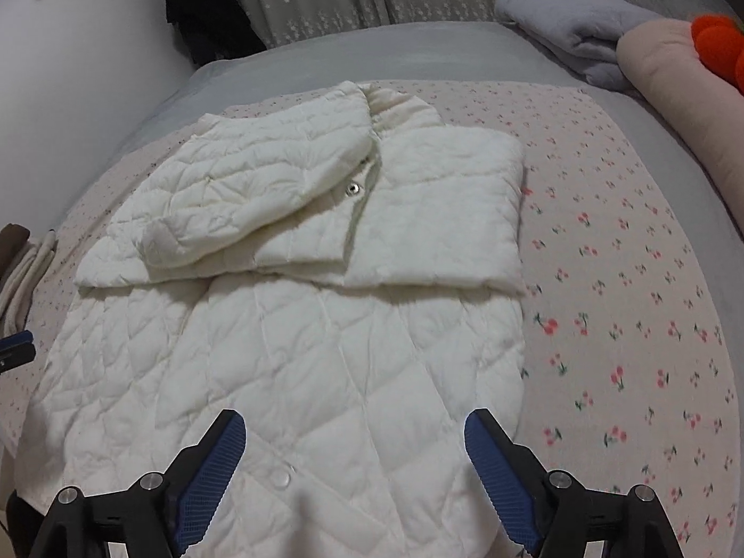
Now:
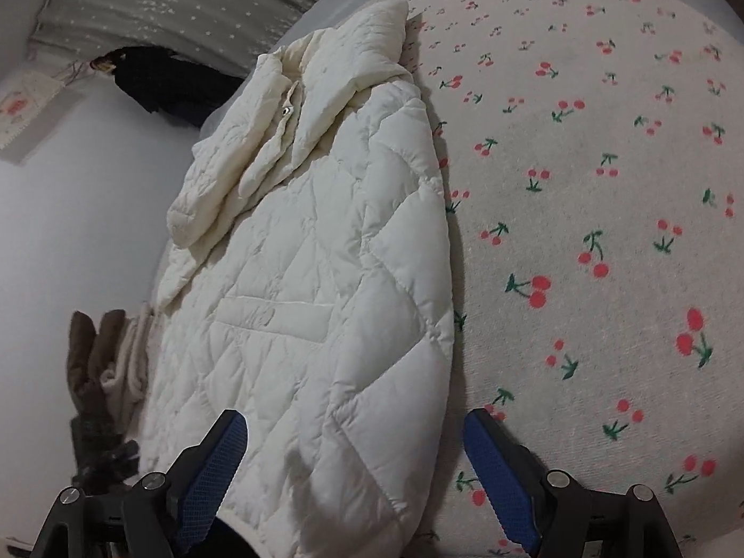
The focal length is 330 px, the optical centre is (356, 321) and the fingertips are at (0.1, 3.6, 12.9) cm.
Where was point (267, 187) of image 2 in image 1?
[292, 272]
